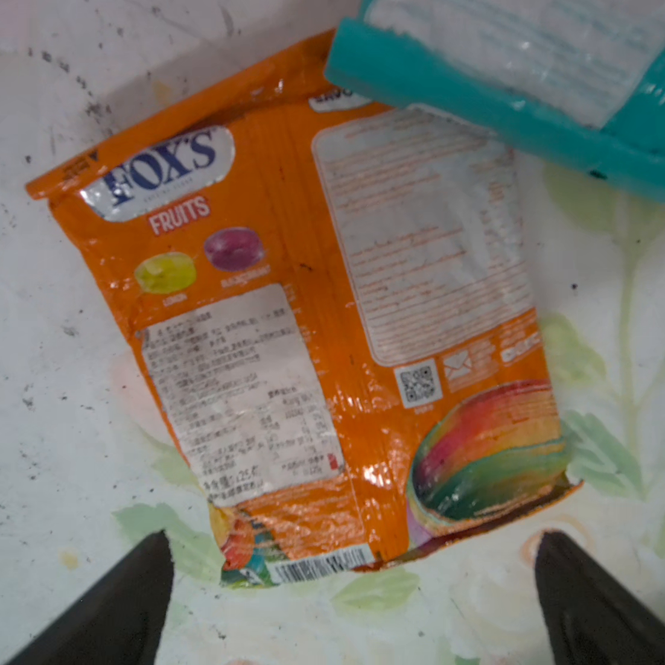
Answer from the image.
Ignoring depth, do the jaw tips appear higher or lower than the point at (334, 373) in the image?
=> Lower
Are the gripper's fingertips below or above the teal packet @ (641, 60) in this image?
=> Below
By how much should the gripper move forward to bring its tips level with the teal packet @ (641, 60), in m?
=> 0.035
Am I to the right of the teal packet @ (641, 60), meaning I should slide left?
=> No
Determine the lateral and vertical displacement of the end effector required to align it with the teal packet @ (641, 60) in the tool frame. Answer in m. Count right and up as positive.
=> (0.058, 0.095)
